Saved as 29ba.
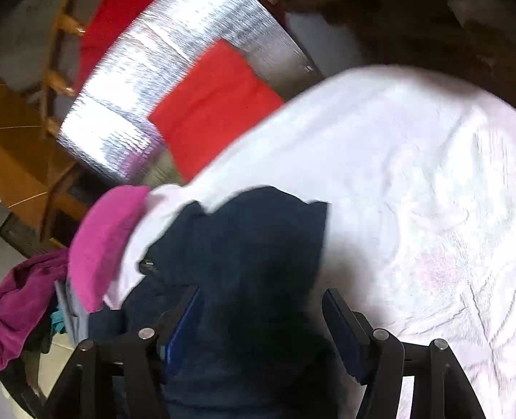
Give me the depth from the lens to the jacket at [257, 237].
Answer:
21.5 cm
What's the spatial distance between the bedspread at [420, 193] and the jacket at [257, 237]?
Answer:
16.4 cm
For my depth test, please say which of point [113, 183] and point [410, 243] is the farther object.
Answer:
point [113, 183]
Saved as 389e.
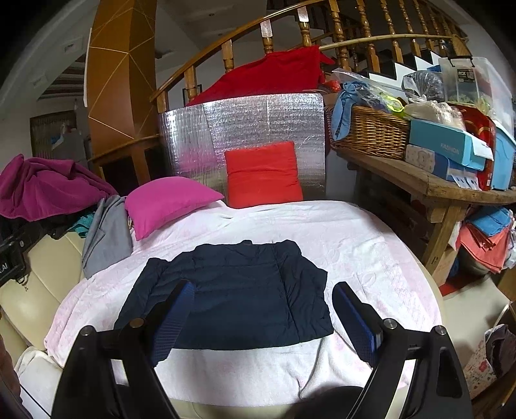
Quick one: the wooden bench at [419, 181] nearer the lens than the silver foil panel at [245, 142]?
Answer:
yep
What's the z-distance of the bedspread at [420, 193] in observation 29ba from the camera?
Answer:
16.5 cm
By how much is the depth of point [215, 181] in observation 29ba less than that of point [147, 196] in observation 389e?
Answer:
24.4 cm
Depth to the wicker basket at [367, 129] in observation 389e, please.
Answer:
67.9 cm
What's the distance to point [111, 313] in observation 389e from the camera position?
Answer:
41.9 cm
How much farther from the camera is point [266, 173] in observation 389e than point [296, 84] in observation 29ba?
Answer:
32.1 cm
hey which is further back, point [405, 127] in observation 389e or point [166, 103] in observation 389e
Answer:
point [166, 103] in observation 389e
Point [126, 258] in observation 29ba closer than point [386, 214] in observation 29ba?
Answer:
nope
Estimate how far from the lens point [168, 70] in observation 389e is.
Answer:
314.6 cm
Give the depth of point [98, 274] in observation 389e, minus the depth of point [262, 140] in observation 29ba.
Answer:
13.5 cm
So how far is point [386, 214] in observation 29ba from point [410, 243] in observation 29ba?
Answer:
3.7 cm
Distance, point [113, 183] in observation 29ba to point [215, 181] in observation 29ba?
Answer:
74.4 cm
